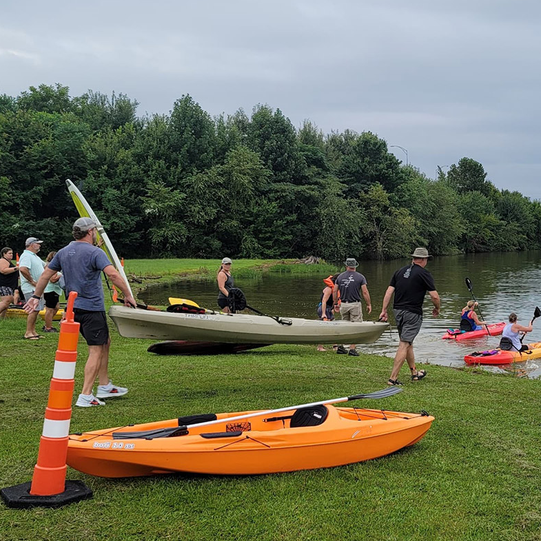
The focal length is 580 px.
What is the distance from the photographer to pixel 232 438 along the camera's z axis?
450 centimetres

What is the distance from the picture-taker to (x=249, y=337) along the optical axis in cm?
921

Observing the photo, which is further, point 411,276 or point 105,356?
point 411,276

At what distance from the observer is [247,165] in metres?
48.9

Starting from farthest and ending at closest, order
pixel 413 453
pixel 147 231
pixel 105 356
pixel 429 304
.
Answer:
1. pixel 147 231
2. pixel 429 304
3. pixel 105 356
4. pixel 413 453

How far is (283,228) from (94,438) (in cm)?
4756

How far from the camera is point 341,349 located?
479 inches

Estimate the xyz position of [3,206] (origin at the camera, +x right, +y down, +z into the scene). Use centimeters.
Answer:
(-1812, -435, 4008)

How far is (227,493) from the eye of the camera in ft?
14.0

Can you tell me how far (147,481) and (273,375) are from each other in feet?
13.5

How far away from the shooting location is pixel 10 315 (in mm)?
12654

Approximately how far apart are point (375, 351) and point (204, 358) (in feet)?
18.1

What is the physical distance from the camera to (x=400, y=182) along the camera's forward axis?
62.0m

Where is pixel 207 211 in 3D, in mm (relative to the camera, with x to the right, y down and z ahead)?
(-5089, -4765, 47380)

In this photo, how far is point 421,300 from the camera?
817 centimetres

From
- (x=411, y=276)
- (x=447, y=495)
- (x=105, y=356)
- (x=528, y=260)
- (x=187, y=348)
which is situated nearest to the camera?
(x=447, y=495)

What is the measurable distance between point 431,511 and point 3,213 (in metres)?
40.0

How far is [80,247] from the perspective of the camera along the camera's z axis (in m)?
6.13

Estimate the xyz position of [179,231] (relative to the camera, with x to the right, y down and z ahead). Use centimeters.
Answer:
(-712, -303, 4574)

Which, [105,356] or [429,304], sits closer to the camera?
[105,356]

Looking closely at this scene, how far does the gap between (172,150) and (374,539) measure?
49.1m

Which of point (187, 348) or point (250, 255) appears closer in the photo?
point (187, 348)

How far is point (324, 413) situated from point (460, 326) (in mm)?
12724
